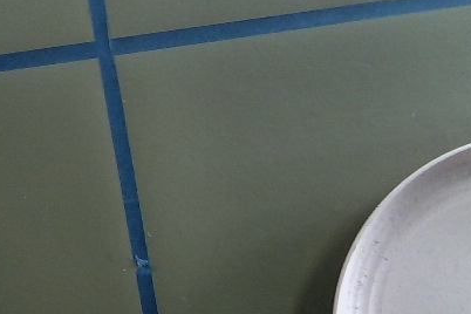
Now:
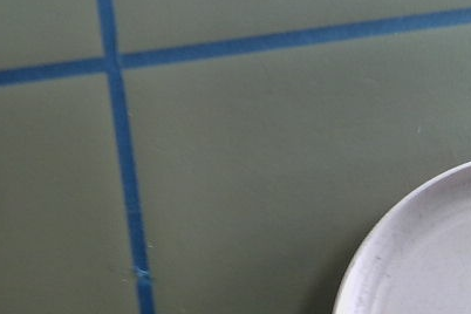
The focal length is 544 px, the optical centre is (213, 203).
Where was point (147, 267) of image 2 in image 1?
[146, 256]
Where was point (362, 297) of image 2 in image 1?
[361, 280]
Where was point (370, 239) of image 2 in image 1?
[370, 223]
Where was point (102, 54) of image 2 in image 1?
[92, 39]
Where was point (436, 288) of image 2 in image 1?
[432, 270]
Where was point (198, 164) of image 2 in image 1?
[195, 152]
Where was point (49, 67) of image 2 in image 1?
[39, 54]
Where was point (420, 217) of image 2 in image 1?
[416, 200]
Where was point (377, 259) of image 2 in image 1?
[375, 243]
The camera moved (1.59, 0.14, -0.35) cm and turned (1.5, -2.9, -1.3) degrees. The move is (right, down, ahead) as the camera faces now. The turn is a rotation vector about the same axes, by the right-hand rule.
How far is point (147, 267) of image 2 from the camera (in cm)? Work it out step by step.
Same point in image 1: (146, 256)
Lens distortion: small
Corrected for the turn = (146, 256) rotated by (-1.5, 2.9, 1.3) degrees = (172, 269)
Shift in x = 172 - 147 = 25 px
Pixels from centre = 172 - 213 = -41 px
Depth = (focal length * move right - pixels from centre * move ahead) / shift = (544 * 1.59 - (-41) * (-0.35)) / 25 = (864.96 - 14.35) / 25 = 850.61 / 25 = 34.0 cm
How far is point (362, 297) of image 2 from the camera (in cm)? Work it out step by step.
Same point in image 1: (361, 280)
Lens distortion: small
Corrected for the turn = (361, 280) rotated by (-1.5, 2.9, 1.3) degrees = (390, 300)
Shift in x = 390 - 362 = 28 px
Pixels from centre = 390 - 213 = 177 px
Depth = (focal length * move right - pixels from centre * move ahead) / shift = (544 * 1.59 - 177 * (-0.35)) / 28 = (864.96 - (-61.95)) / 28 = 926.91 / 28 = 33.1 cm
